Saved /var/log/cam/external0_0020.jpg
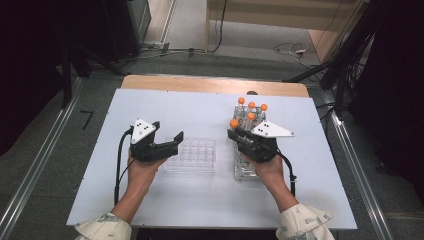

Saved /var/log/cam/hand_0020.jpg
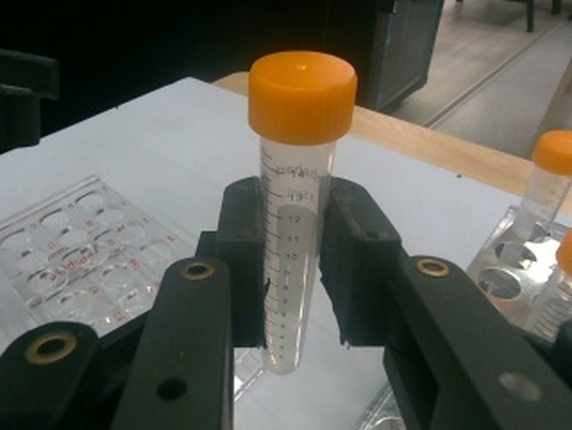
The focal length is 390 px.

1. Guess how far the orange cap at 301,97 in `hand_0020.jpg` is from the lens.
0.068 meters
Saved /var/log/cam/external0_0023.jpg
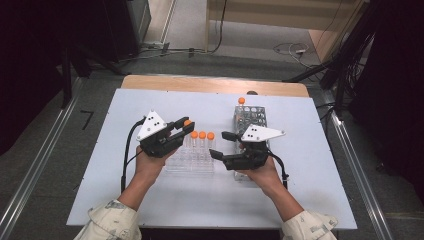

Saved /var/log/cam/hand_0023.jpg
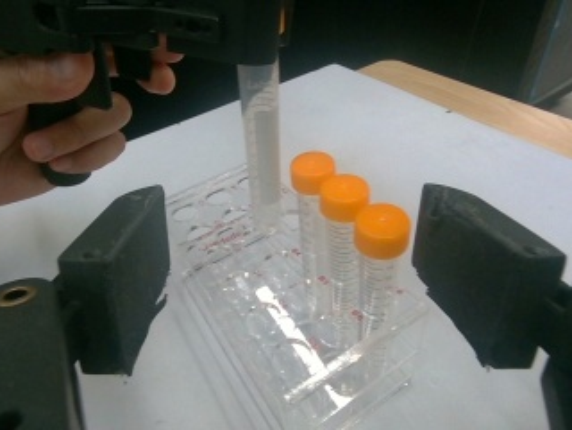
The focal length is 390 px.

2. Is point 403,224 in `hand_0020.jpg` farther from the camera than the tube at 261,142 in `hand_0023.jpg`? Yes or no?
Yes
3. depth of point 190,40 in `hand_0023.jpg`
0.133 meters
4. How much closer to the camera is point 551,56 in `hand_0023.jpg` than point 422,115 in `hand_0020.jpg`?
0.521 meters
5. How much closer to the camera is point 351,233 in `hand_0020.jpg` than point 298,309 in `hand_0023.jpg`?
0.106 meters
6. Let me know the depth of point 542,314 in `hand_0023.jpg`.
0.069 meters
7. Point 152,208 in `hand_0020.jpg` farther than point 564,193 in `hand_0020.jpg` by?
0.158 meters
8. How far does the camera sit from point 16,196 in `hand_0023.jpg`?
0.198 meters
